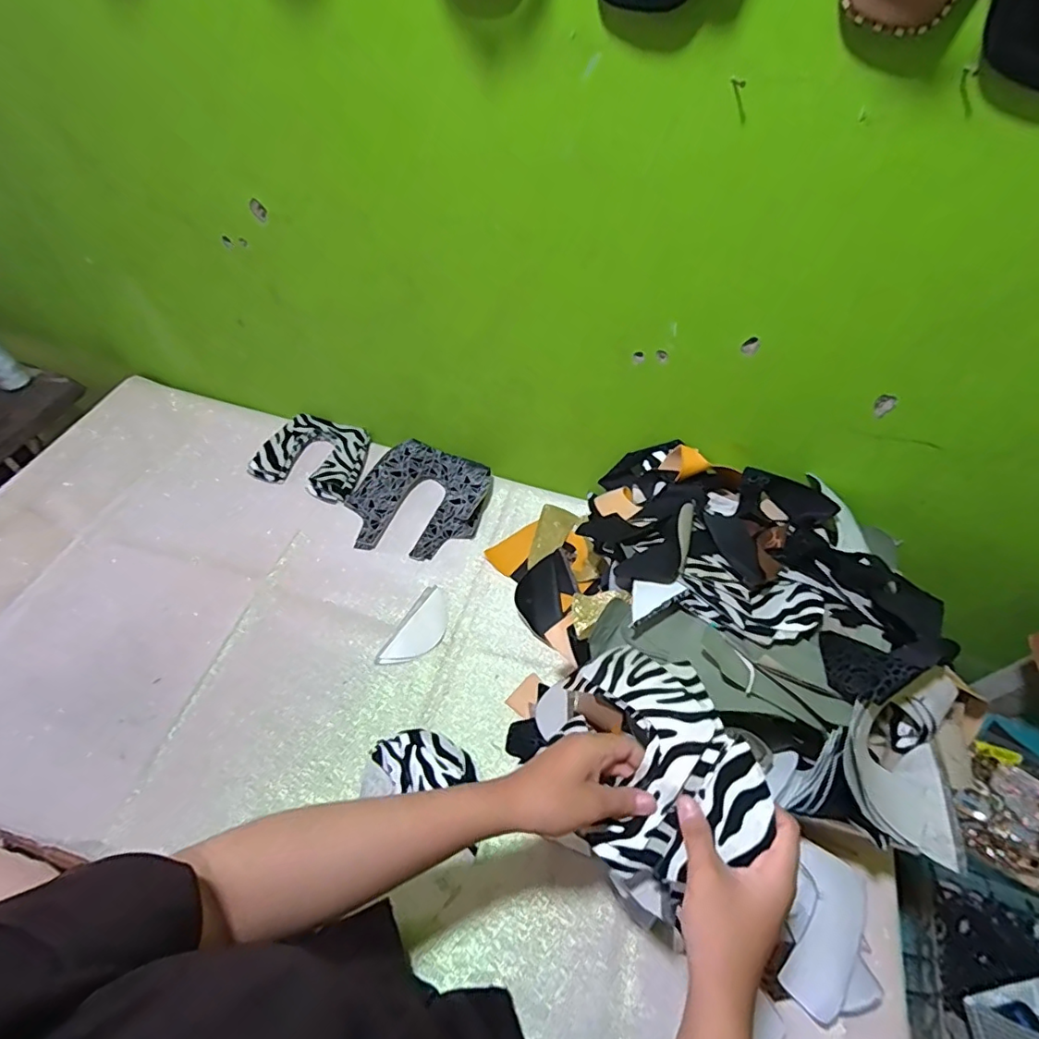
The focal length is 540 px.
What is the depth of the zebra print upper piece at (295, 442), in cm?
82.7
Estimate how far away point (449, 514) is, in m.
0.772
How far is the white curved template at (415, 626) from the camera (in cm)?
68.0
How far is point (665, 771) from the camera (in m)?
0.423
